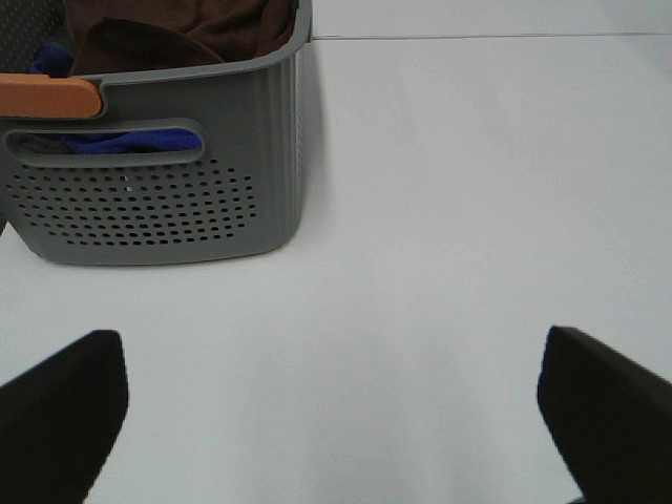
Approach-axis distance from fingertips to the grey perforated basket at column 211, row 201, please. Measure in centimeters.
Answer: 26.8 centimeters
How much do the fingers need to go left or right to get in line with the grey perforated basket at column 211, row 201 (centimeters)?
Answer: 8.7 centimeters left
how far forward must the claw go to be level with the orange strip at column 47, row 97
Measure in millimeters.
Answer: 200 millimeters
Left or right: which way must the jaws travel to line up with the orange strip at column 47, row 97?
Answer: Left
